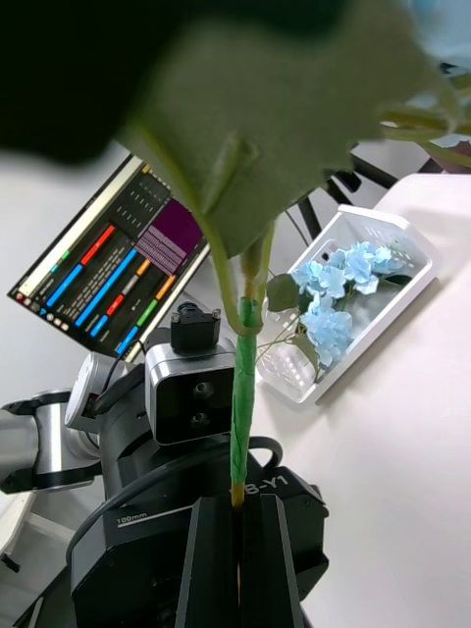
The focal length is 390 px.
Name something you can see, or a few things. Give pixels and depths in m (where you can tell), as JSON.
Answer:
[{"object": "stem", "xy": [241, 393]}, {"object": "monitor", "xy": [108, 265], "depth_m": 1.881}]

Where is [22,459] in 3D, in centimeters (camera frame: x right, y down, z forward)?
(-25.6, 17.7, 46.9)

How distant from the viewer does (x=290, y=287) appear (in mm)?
752

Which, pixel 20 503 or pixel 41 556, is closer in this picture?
pixel 20 503

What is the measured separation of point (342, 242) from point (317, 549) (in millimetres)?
738

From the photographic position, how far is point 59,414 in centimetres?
50.2

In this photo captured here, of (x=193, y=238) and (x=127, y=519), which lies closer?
(x=127, y=519)

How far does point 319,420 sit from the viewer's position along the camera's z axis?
0.670m

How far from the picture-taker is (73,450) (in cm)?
48.6

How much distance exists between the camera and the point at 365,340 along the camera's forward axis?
64.8cm

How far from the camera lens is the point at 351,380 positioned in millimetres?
665

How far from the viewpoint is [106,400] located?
0.288 meters

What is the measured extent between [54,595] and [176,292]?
108.99 inches

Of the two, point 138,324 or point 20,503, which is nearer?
point 138,324

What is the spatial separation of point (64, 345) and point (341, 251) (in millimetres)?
1813

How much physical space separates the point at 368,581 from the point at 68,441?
39.6 centimetres

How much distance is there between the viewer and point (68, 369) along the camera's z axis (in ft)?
7.150

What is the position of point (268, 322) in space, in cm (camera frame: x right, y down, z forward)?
(8.7, 1.6, 88.8)
